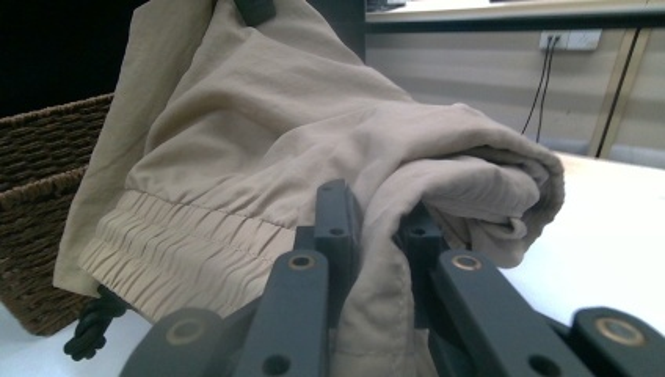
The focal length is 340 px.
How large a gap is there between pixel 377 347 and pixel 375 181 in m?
0.045

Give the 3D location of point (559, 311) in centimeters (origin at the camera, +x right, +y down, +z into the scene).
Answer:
(15.8, 8.5, 23.4)

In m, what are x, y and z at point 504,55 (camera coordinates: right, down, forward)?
(0.654, -0.505, 1.278)

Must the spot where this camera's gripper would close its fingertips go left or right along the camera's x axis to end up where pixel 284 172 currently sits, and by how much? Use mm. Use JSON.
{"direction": "left", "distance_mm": 30}

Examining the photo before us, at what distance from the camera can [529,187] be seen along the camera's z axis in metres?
0.108

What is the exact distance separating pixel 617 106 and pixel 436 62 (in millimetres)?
660

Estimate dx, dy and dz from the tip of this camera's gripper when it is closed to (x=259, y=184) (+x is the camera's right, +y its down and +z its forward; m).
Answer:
(-0.043, -0.011, 0.048)

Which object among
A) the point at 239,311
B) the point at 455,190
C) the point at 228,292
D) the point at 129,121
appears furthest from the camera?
the point at 129,121

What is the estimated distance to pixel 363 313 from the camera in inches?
2.90

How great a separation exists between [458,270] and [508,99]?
1.481m

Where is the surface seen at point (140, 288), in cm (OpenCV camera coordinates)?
(-8.1, 4.2, 14.4)

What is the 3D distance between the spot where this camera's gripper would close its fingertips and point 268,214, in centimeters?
4.4

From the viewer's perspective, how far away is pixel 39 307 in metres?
0.258

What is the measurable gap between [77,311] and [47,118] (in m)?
0.284

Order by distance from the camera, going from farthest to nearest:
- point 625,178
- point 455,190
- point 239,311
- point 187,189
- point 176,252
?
point 625,178 > point 187,189 > point 176,252 > point 455,190 > point 239,311

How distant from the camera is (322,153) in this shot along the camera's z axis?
0.490ft

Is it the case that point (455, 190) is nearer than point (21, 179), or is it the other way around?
point (455, 190)

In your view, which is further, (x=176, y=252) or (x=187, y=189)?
(x=187, y=189)

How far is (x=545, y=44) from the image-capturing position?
1.177 metres

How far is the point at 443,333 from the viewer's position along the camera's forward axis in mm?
69

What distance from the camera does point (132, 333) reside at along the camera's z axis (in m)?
0.261

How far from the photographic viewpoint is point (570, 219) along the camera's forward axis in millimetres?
315

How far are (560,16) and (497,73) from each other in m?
0.429

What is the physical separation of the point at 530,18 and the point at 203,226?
1.113 m

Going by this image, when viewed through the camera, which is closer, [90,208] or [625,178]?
[90,208]

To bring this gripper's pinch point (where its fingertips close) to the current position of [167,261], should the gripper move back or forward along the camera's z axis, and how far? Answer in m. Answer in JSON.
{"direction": "forward", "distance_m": 0.035}

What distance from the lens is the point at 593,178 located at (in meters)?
0.395
